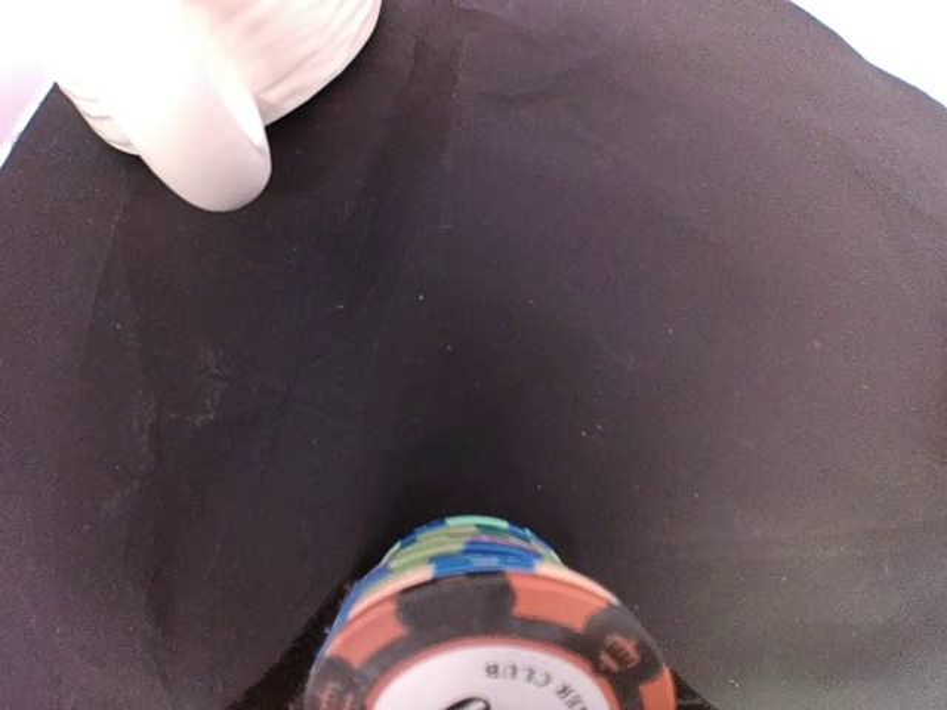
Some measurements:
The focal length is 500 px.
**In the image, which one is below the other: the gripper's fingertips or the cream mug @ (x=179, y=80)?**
the gripper's fingertips

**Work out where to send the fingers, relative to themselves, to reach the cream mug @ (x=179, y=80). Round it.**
left by 0.05 m, then up by 0.10 m, then forward by 0.01 m

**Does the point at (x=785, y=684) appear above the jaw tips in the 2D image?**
no

